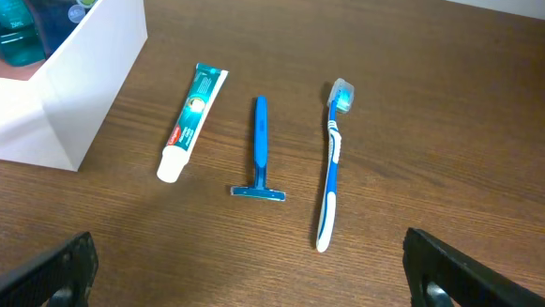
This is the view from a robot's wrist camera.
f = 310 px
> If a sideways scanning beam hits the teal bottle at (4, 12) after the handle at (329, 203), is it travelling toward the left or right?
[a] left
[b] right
[a]
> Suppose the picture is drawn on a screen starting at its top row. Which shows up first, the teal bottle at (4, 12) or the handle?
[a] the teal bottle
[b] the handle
[a]
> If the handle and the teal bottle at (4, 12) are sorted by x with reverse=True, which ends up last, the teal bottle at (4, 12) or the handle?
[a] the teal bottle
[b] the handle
[a]
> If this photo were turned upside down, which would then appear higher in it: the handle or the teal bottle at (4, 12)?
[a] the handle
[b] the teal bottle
[a]
